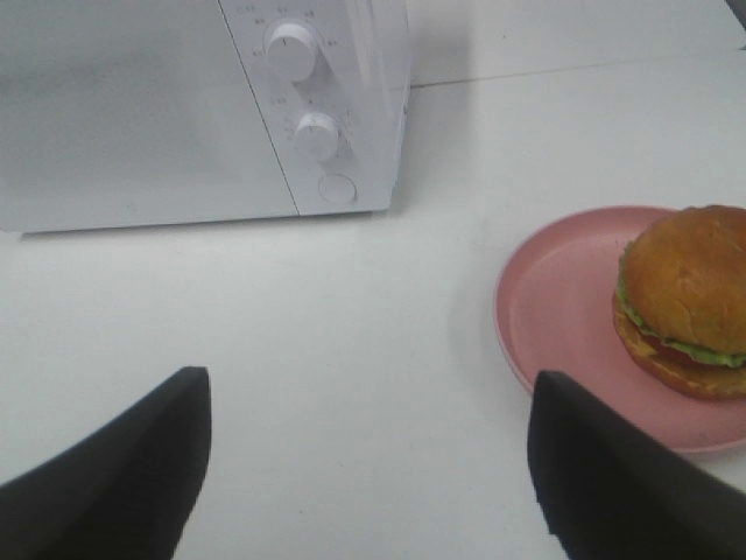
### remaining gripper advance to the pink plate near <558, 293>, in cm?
31.2 cm

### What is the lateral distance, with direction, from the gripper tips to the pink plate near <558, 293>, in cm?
15.1 cm to the right

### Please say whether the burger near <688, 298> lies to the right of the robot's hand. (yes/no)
yes

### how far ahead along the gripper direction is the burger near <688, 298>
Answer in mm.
210 mm

